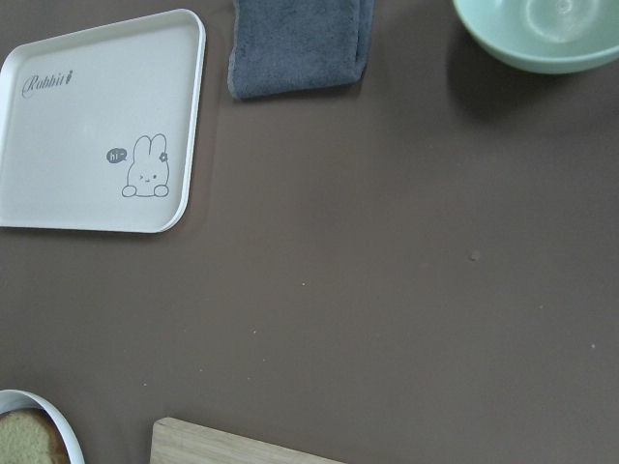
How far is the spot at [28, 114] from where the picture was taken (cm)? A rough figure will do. 53 centimeters.
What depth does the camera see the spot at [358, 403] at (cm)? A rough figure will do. 33 centimeters.
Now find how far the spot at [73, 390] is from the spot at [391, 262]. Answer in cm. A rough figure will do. 34 centimeters.
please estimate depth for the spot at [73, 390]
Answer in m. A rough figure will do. 0.44 meters.
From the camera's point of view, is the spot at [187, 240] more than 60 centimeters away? No.
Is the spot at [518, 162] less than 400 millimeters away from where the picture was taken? Yes.
